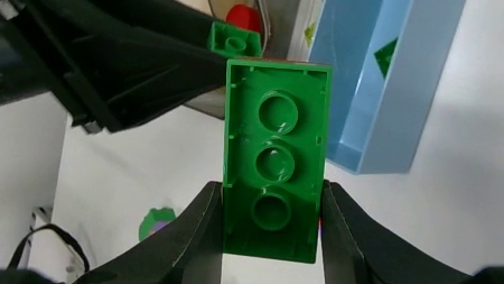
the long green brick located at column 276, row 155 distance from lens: 13.6 cm
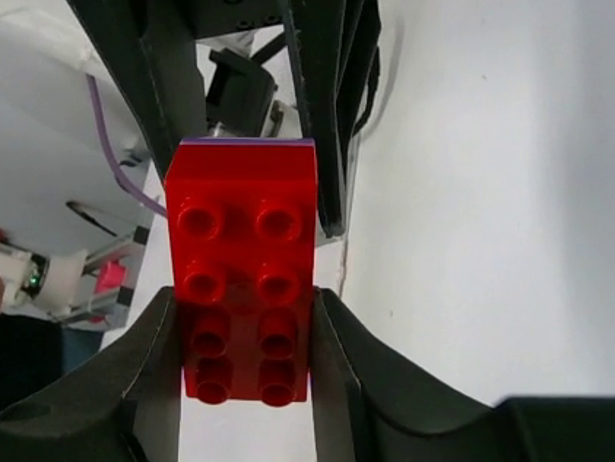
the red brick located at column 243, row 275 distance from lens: 12.8 cm
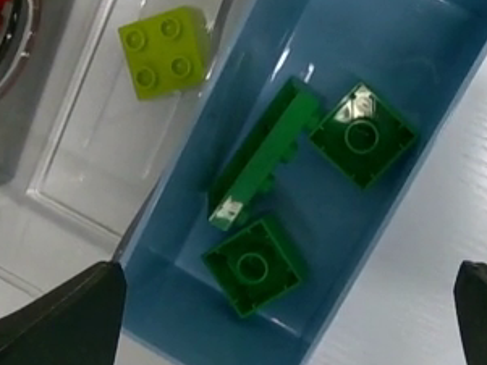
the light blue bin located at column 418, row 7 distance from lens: 25.9 cm
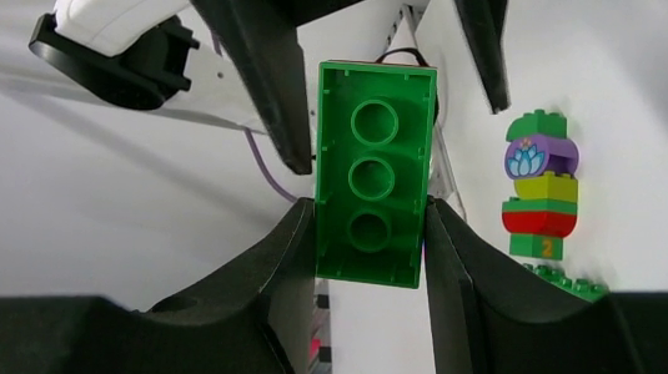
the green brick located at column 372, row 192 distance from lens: 13.9 cm
